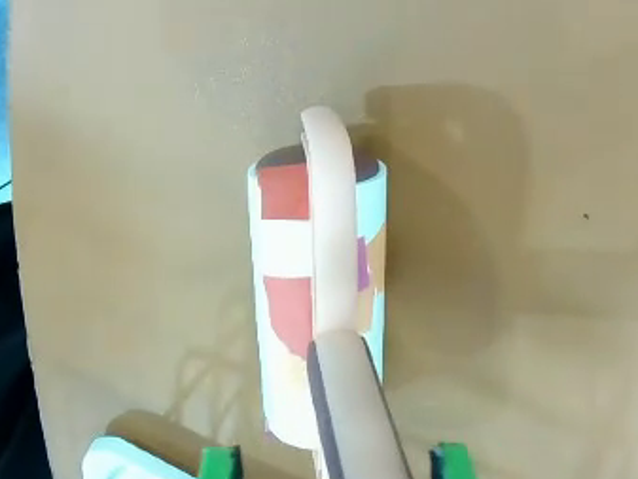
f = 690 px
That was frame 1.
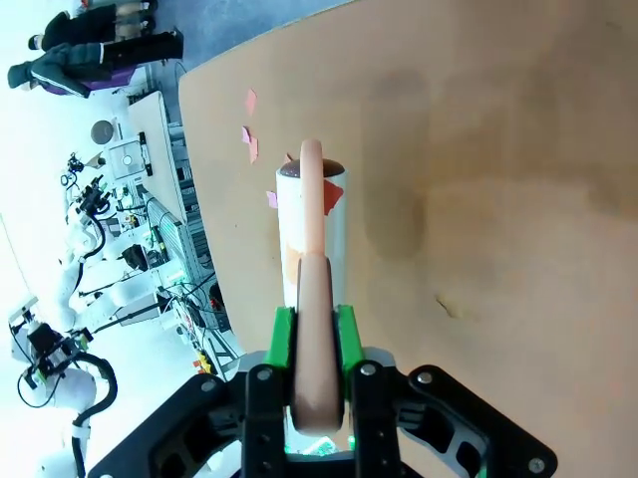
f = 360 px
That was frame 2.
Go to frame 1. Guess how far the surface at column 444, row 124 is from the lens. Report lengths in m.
0.228m.

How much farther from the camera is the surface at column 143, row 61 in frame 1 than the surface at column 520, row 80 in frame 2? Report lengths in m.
0.131m.

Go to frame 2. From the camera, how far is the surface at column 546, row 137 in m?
0.151m.

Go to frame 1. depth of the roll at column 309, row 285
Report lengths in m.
0.193m.

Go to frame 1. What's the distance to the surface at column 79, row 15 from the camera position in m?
0.289m.

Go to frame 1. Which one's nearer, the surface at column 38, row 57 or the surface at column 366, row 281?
The surface at column 366, row 281.

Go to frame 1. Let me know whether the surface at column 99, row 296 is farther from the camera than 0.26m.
Yes.

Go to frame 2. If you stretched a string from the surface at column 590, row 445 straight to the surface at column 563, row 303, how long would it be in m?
0.107m.

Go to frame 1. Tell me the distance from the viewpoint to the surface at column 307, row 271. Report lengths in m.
0.192m.

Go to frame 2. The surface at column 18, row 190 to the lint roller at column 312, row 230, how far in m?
4.986m.

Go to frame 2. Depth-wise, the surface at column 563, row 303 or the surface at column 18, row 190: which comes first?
The surface at column 563, row 303.

